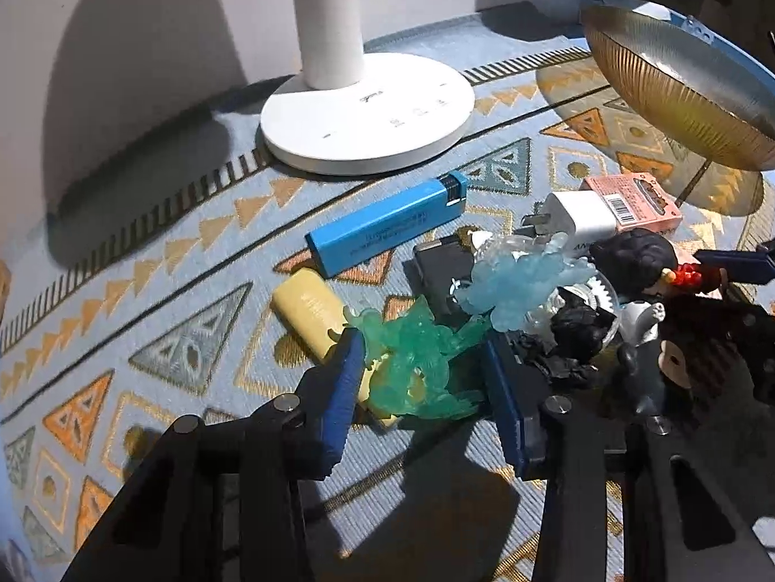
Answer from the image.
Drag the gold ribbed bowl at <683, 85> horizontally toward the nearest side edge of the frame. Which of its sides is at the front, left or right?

Right.

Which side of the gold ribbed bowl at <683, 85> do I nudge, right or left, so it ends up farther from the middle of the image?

Left.

